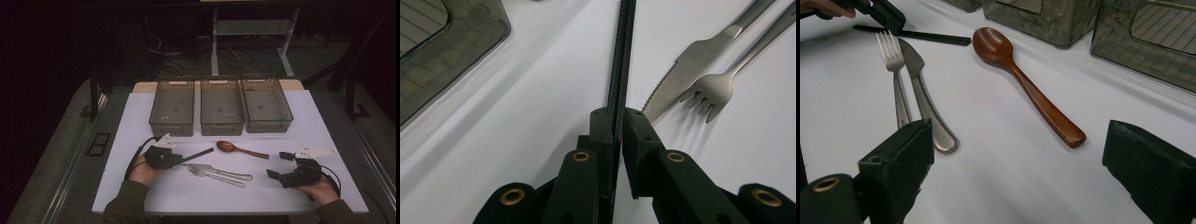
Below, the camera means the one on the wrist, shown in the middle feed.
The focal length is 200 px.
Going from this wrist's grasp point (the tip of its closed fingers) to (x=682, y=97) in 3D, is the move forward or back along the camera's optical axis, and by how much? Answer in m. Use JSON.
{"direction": "forward", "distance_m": 0.020}

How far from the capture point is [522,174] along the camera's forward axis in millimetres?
111

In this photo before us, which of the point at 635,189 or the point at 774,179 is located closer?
the point at 635,189

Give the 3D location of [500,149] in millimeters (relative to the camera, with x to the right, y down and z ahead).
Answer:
(-56, 21, 116)

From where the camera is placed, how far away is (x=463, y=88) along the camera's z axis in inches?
5.15

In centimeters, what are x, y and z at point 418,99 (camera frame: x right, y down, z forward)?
(-10.3, -0.7, 11.5)

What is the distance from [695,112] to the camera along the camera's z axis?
0.131 m

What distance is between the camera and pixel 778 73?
0.148m

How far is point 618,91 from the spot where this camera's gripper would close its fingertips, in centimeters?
2.4

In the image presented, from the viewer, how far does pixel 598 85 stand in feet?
0.446

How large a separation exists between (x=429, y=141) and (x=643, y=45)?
15.2 cm

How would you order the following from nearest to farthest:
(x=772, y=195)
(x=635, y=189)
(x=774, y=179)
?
(x=772, y=195), (x=635, y=189), (x=774, y=179)

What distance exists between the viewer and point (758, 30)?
16.5cm

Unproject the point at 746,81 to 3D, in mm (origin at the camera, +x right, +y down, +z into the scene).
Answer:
(106, -22, 144)

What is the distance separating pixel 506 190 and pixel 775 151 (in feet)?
0.495

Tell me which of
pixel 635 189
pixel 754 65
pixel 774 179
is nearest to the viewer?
pixel 635 189

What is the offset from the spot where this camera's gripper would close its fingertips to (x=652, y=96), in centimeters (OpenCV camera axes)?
(2.6, -1.8, 2.0)

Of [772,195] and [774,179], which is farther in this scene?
[774,179]

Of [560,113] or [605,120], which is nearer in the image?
[605,120]

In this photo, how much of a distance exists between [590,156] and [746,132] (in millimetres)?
113

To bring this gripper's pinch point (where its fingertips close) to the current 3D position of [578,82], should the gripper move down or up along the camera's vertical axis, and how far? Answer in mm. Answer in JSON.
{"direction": "up", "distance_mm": 27}

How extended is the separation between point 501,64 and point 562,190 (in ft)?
0.383

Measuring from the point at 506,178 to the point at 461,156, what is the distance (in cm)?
2.9

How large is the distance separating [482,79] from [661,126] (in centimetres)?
12.1

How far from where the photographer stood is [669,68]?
145 millimetres

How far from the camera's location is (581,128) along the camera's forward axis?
12.3 centimetres

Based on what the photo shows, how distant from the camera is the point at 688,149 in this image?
0.398 feet
